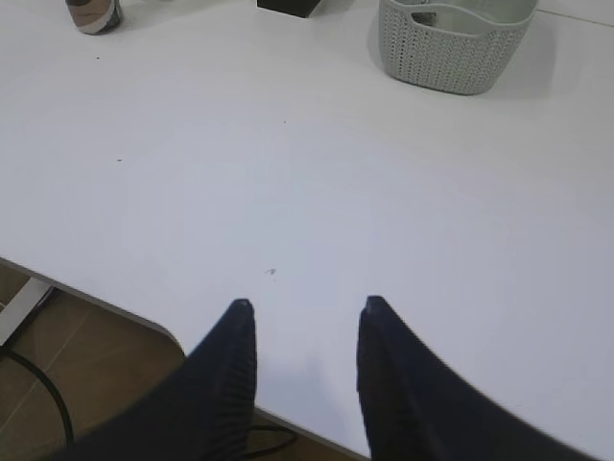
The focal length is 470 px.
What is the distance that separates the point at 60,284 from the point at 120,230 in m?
0.060

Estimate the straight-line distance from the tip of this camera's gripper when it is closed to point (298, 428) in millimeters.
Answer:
215

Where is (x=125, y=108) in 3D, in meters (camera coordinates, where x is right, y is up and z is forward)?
(-0.189, 0.107, 0.486)

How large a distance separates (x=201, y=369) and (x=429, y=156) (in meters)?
0.401

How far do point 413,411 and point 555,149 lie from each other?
458 mm

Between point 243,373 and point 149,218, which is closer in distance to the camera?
point 243,373

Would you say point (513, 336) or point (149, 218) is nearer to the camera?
point (513, 336)

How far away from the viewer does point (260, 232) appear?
39.4 cm

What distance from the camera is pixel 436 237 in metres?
0.394

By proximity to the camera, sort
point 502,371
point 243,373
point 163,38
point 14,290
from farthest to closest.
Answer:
point 14,290 > point 163,38 > point 502,371 > point 243,373

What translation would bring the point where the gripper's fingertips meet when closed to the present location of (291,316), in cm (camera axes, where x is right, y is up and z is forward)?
(-1.2, -5.2, 22.8)

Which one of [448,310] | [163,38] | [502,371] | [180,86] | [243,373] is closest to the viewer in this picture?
[243,373]

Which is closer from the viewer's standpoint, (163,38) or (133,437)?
(133,437)

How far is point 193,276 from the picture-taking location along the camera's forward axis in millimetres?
369

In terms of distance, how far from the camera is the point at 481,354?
0.334m

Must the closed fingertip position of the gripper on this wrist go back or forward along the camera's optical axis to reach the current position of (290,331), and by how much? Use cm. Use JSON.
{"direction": "forward", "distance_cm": 22.1}

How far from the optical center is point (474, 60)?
0.467 m

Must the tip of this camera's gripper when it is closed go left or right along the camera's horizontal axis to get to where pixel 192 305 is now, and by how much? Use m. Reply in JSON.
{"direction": "left", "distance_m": 0.086}

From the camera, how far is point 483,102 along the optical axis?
0.502 metres

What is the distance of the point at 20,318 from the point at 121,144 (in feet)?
2.894

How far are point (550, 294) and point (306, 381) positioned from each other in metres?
0.198

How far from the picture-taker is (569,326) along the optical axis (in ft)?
1.140

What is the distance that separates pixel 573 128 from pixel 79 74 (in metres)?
0.523

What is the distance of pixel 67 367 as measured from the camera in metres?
1.070

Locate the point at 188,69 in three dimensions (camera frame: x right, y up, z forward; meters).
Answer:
(-0.134, 0.158, 0.527)

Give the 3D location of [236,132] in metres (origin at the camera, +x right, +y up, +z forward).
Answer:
(-0.072, 0.079, 0.468)

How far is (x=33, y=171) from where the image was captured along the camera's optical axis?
0.432 m
